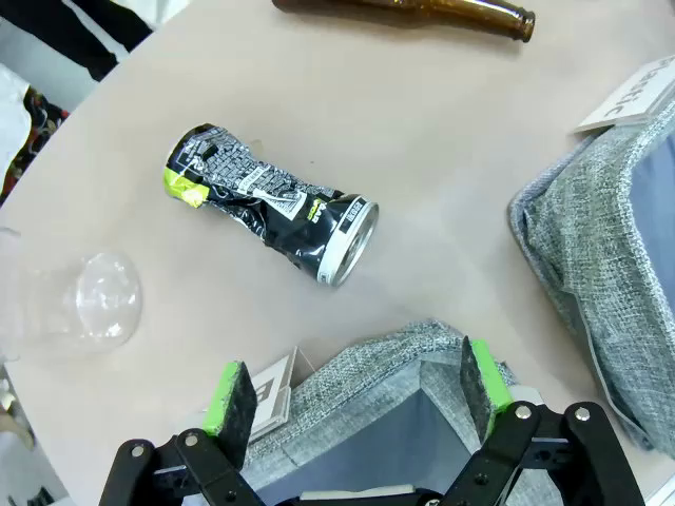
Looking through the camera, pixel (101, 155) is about 29 centimeters away.
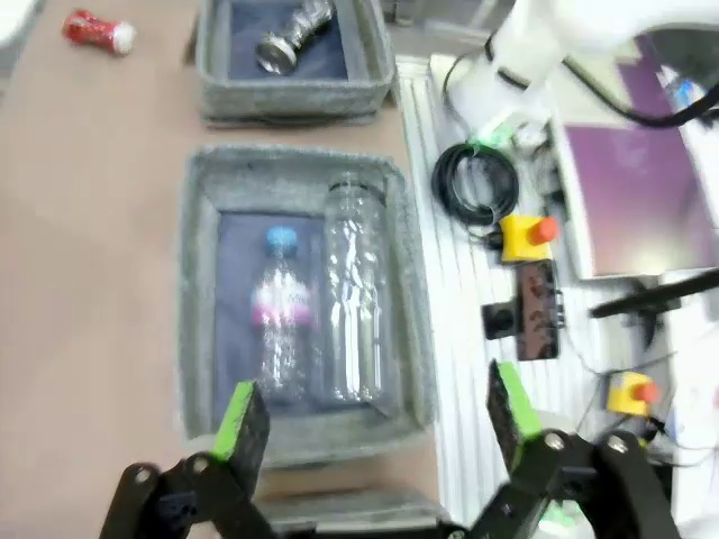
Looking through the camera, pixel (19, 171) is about 38 centimeters away.
